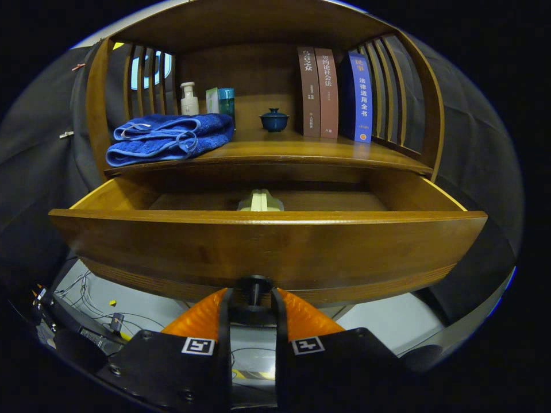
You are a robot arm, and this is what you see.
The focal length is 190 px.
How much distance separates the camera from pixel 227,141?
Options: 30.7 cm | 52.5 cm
30.7 cm
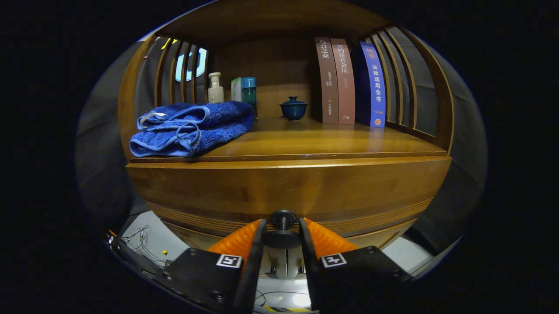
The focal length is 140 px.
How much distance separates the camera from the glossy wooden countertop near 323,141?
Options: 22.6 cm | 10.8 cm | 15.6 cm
15.6 cm
